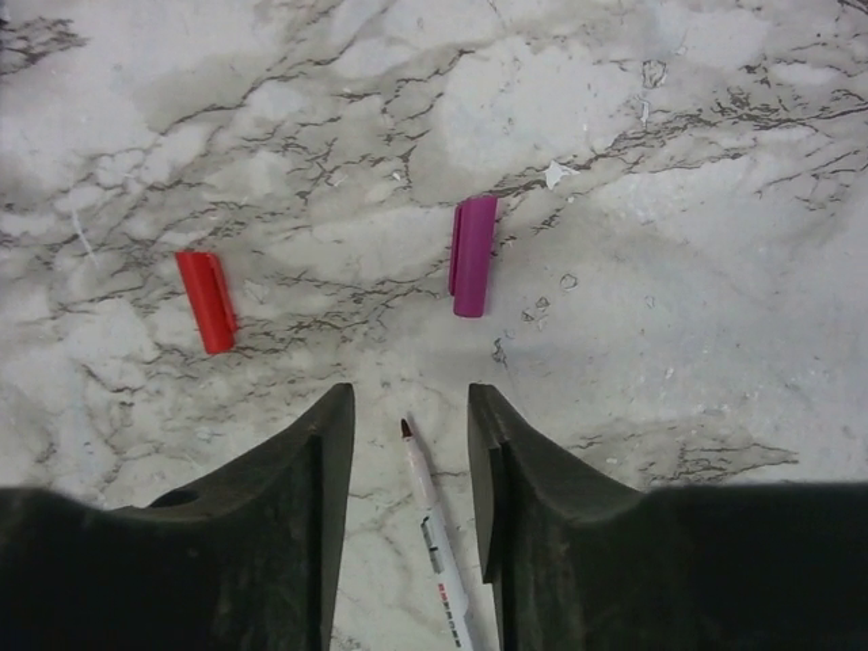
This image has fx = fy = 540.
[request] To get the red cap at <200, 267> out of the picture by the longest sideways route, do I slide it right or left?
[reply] right
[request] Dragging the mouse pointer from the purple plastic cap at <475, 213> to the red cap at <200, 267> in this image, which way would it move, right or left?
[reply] left
